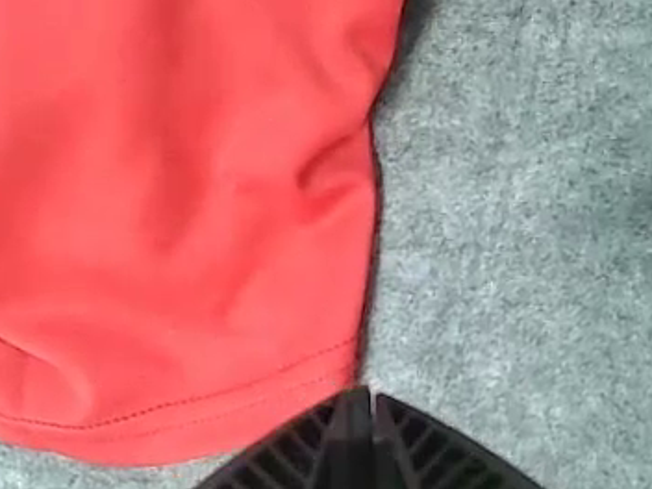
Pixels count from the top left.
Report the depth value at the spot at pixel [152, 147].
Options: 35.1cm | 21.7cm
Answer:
21.7cm
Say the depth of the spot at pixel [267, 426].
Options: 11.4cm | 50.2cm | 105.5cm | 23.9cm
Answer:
23.9cm
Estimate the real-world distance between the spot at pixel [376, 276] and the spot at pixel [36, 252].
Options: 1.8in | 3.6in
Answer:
3.6in
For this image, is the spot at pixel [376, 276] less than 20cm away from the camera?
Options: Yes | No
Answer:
No
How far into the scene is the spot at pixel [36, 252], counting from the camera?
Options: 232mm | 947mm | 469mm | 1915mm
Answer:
232mm
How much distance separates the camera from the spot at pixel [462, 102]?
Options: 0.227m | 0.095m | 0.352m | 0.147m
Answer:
0.227m
